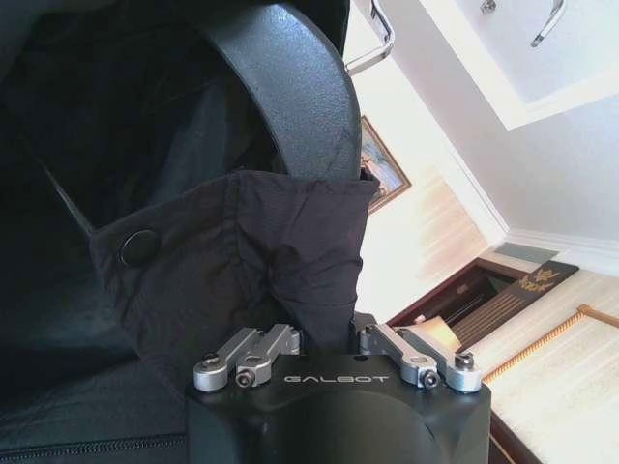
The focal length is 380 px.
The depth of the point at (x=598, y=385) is 5.6 feet.
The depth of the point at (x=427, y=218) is 12.1 feet.
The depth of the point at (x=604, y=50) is 5.9 feet.
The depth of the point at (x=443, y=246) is 12.2 feet.
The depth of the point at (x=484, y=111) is 9.1 feet.
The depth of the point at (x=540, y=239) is 10.3 feet.
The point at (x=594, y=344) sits 6.2 feet from the camera.
